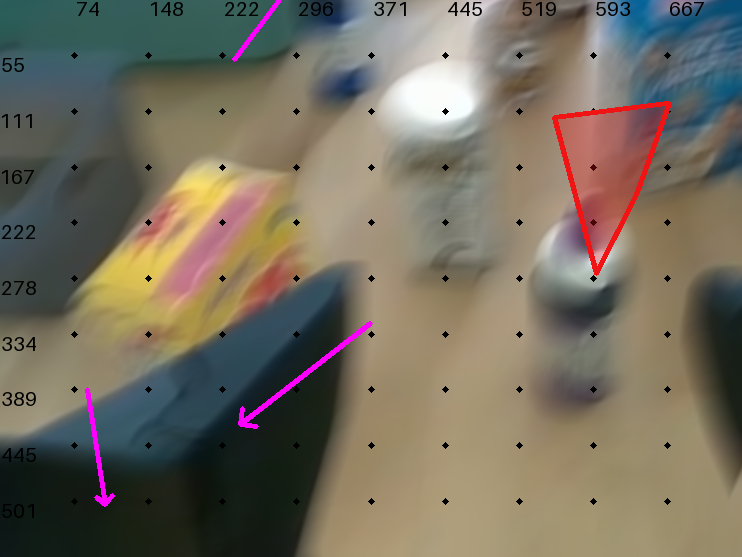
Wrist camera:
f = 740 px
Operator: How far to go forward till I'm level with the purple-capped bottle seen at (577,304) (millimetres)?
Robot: 155
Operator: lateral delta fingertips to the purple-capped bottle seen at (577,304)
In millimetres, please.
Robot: right: 37
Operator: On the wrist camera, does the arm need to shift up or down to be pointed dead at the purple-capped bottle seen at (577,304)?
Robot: down
